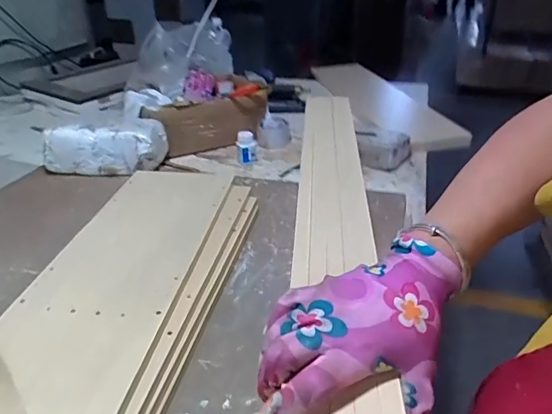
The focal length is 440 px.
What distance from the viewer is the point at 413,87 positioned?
4.951 feet

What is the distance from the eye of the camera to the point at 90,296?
57.1 centimetres

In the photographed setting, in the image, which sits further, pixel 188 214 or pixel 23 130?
pixel 23 130

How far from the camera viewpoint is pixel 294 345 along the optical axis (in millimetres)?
291

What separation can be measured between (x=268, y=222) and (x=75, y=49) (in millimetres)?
1543

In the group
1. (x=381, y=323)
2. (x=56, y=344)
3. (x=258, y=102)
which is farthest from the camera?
(x=258, y=102)

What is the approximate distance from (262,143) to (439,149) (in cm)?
45.7

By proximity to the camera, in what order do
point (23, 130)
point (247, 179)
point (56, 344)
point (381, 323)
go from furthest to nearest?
point (23, 130)
point (247, 179)
point (56, 344)
point (381, 323)

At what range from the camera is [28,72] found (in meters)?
1.678

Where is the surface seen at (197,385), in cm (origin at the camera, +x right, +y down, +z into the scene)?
(-9.2, 20.8, 52.3)

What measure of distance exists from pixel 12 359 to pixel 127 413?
0.142 metres

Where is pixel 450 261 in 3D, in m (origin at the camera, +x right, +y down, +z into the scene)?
(0.126, 0.039, 0.321)

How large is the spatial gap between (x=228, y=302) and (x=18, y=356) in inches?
10.54

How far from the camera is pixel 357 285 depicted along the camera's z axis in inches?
12.65

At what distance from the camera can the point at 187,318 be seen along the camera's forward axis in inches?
22.48

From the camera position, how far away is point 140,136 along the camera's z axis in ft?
3.210

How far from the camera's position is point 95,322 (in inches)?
21.14

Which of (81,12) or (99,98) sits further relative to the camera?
(81,12)

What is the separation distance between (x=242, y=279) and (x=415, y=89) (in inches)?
43.69

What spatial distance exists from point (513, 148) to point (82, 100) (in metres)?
1.392

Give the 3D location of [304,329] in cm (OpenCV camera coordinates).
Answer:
(1.9, 8.2, 30.0)

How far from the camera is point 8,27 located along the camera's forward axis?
161.3 centimetres
